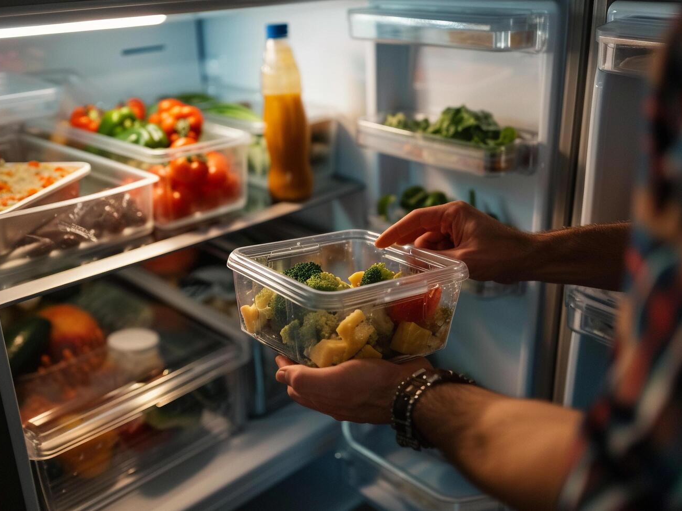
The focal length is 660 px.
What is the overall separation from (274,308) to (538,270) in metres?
0.46

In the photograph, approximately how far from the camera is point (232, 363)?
4.52 ft

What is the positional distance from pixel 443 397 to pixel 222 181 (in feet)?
2.50

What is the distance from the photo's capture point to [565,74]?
1.13 meters

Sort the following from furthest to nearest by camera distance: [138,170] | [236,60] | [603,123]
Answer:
[236,60]
[138,170]
[603,123]

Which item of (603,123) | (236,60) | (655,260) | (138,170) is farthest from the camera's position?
(236,60)

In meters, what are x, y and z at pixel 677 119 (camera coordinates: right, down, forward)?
(0.21, -0.09, 0.41)

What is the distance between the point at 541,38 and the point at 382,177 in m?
0.51

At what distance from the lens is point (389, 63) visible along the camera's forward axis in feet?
4.74

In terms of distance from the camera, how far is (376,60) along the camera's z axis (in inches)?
55.9

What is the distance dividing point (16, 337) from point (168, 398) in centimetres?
32

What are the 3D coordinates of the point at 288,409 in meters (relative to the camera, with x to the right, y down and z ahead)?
(-0.12, 0.36, 1.52)

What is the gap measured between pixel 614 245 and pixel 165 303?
1.01 metres

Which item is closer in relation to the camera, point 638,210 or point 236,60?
point 638,210

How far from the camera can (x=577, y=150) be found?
117 centimetres

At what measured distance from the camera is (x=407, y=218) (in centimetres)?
101

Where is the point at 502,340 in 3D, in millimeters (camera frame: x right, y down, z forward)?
(350, 185, 1423)

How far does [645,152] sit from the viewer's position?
44cm

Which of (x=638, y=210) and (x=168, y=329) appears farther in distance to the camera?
(x=168, y=329)

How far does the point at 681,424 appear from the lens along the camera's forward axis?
41 cm

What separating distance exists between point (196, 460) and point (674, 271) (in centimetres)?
116

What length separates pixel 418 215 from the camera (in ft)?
3.35

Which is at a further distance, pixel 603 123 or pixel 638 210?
pixel 603 123
